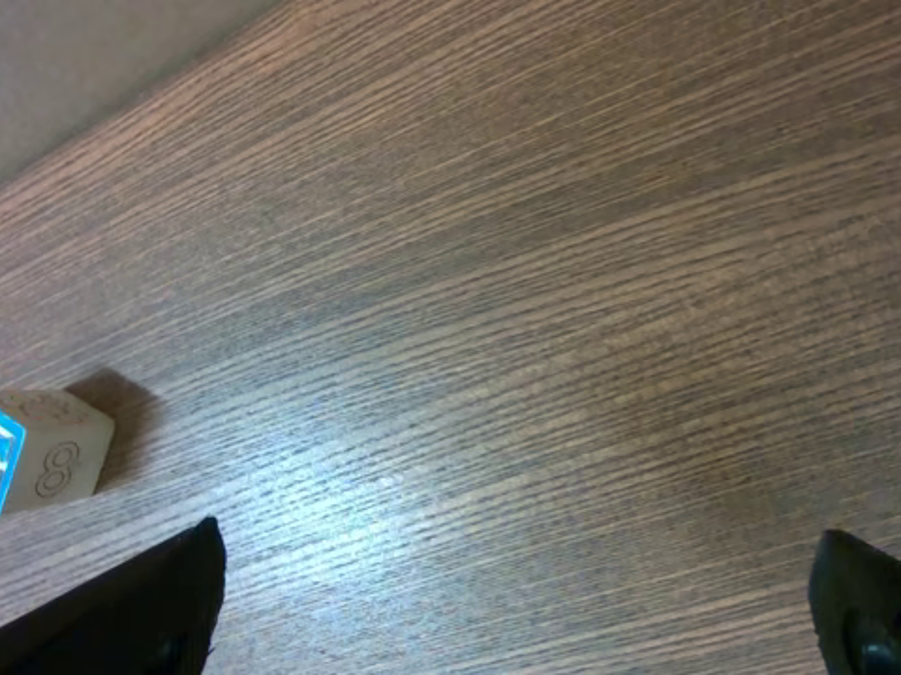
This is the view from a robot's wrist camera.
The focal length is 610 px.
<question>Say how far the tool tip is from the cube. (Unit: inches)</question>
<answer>6.5</answer>
